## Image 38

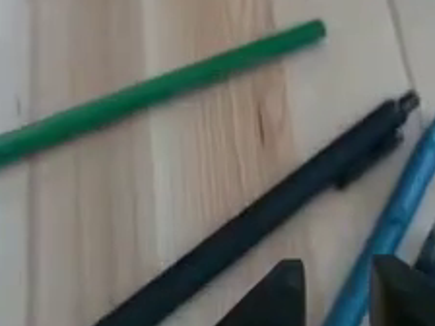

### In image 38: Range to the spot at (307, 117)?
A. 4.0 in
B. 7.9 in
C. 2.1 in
B

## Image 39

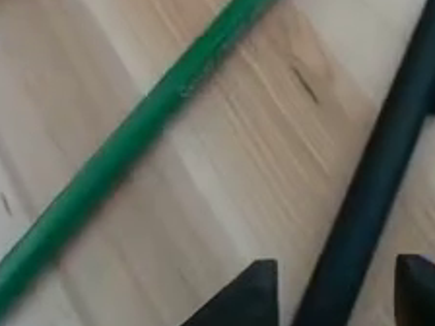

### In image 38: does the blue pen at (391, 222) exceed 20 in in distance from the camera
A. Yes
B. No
B

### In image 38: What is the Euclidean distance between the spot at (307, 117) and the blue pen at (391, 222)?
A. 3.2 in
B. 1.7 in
B

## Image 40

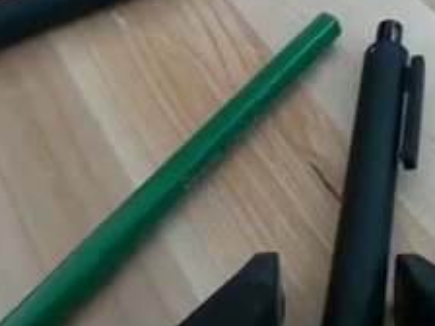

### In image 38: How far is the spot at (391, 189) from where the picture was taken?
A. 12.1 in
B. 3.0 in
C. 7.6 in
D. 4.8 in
C

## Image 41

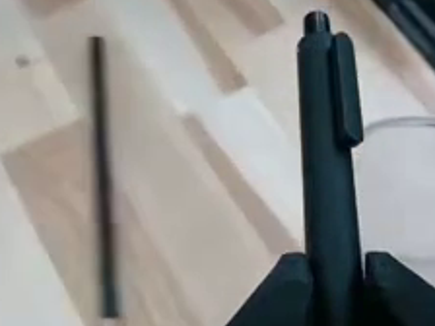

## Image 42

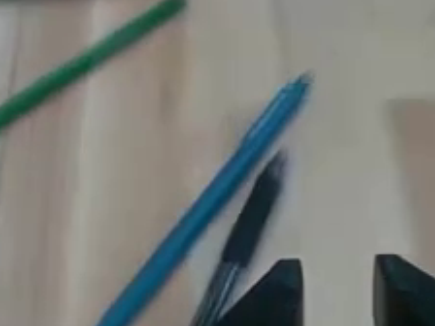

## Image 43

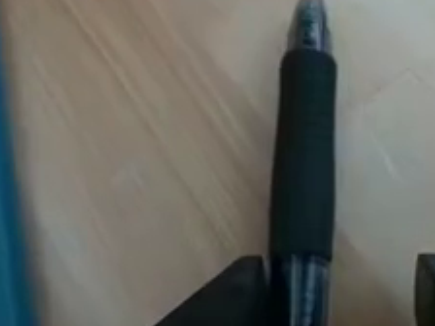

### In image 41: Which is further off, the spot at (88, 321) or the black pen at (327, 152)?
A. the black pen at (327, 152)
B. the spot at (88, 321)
B

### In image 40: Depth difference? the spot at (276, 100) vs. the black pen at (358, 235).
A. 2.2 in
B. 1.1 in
B

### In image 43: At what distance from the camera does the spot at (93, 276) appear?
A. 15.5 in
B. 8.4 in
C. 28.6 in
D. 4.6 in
D

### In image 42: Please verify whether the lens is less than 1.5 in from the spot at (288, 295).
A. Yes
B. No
B

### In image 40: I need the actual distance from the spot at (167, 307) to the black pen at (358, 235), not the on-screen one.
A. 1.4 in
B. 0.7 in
A

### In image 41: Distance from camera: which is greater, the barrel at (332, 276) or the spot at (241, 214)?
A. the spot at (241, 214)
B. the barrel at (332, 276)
A

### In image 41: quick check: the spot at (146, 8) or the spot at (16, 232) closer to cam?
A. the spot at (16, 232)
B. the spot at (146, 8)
A

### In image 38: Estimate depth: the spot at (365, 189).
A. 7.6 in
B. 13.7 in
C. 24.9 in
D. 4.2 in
A

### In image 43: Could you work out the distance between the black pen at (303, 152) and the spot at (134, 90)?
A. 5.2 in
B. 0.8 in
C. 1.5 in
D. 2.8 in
C

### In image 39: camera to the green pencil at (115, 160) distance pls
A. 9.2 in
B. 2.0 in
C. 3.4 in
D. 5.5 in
D

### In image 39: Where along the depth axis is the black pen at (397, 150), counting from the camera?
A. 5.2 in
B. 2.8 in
A

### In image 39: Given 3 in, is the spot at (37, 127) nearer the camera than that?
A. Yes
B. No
B

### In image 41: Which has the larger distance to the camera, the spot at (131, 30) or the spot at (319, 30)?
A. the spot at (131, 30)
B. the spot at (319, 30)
A

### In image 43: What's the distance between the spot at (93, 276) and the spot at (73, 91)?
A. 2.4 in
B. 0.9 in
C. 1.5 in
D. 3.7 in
C

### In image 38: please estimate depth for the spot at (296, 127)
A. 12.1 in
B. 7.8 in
B

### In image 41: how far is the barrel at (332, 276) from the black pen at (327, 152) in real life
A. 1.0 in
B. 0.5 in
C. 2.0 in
A

